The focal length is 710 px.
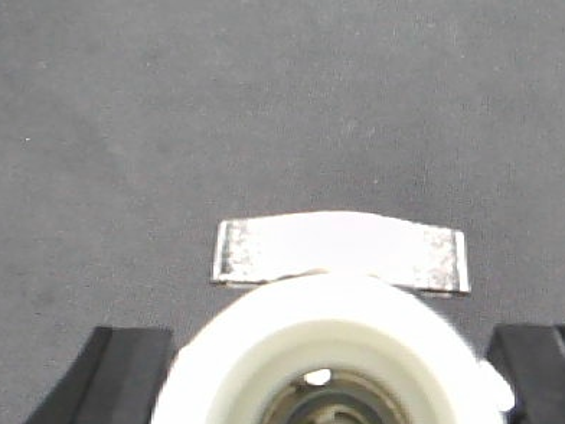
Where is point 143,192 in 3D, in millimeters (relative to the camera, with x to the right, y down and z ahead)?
(-102, -15, 533)

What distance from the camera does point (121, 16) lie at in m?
0.624

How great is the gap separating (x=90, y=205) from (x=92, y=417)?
1.464 ft

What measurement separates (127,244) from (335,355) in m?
0.421

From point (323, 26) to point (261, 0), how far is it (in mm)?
63

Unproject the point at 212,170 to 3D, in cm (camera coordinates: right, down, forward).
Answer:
(-5.3, -3.1, 54.3)

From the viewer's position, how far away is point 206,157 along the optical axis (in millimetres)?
549

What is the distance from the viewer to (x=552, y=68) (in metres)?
0.589

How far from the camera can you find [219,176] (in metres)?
0.540

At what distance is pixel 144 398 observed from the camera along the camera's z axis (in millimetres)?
101

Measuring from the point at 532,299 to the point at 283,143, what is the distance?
0.713ft

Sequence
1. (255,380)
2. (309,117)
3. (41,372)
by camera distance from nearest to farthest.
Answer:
(255,380) < (41,372) < (309,117)

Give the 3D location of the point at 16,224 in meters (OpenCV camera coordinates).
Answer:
(-0.187, 0.008, 0.521)

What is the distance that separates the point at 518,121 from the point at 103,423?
521 millimetres

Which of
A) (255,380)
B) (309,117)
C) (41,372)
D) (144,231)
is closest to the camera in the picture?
(255,380)

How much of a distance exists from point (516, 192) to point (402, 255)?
42.3 cm

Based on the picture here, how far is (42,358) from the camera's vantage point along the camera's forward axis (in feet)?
1.546

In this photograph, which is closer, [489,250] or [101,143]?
[489,250]

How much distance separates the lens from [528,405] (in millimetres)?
96

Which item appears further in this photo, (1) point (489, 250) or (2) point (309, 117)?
(2) point (309, 117)

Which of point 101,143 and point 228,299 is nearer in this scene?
point 228,299

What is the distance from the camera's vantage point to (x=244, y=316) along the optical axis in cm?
10.7

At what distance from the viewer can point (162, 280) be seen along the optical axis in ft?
1.633
